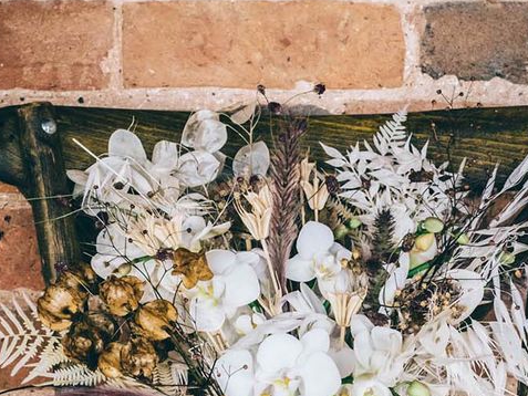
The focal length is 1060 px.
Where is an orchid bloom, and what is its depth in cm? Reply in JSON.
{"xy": [279, 377], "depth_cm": 64.1}
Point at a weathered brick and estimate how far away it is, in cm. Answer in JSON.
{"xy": [261, 44], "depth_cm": 83.7}
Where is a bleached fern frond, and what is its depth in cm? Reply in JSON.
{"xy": [2, 337], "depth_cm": 70.7}
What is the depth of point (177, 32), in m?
0.835
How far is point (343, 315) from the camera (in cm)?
65.1
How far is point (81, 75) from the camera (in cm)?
83.9
